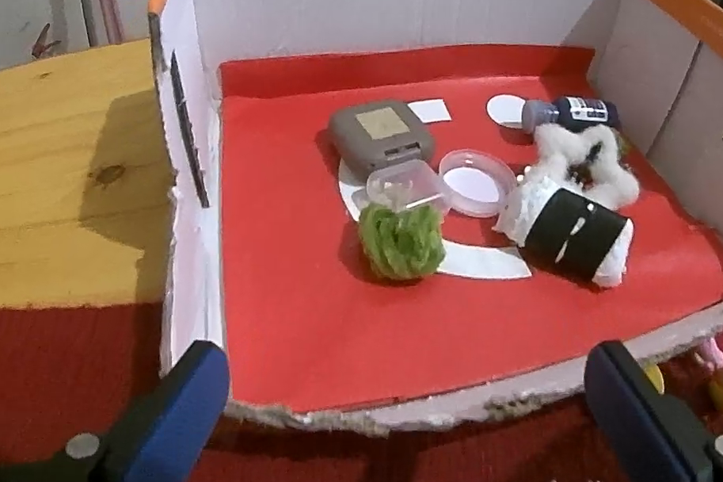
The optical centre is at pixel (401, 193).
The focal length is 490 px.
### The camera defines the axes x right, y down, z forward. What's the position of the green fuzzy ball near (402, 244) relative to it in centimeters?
(-0.1, 1.3, 19.7)

